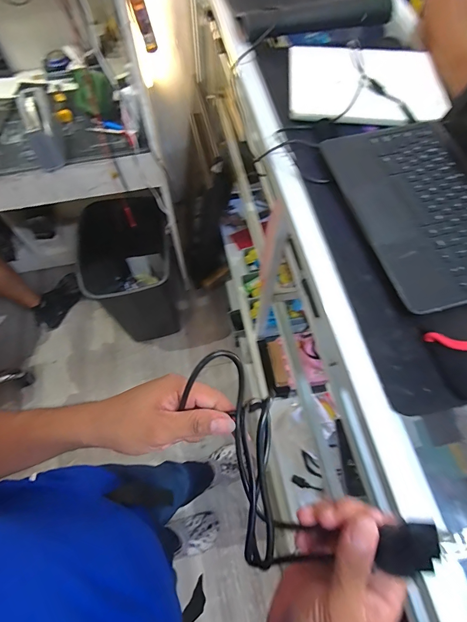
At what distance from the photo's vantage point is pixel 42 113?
0.849 m

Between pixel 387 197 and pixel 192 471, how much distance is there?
1.057 meters

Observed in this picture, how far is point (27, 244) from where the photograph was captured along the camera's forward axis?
1.491 metres

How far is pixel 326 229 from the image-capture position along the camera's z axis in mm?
467

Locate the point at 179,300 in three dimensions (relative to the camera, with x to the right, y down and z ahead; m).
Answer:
(-0.259, -0.049, 1.620)

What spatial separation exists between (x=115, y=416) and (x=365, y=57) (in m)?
0.699

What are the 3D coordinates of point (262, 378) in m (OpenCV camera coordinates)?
(0.100, 0.230, 1.149)

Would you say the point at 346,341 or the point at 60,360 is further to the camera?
the point at 60,360

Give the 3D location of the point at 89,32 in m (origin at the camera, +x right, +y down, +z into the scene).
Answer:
(-0.414, -0.798, 0.965)

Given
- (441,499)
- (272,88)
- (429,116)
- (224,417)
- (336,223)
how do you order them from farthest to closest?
(441,499) → (272,88) → (429,116) → (336,223) → (224,417)

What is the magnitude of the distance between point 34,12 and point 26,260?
95.9 centimetres

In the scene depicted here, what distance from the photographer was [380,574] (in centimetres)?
24.7

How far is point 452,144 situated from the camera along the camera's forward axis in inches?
19.77

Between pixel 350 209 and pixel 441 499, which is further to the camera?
pixel 441 499

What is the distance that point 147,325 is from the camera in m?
1.646

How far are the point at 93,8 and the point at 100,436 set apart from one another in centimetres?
115.5

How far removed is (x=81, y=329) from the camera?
59.59 inches

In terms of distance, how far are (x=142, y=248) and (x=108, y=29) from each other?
0.738 meters

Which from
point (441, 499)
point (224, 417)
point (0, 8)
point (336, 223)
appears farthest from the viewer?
point (0, 8)

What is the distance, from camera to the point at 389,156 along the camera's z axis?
1.626 feet

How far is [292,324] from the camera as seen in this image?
116.5cm

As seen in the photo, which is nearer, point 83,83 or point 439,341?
point 439,341

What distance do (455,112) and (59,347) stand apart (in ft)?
5.055
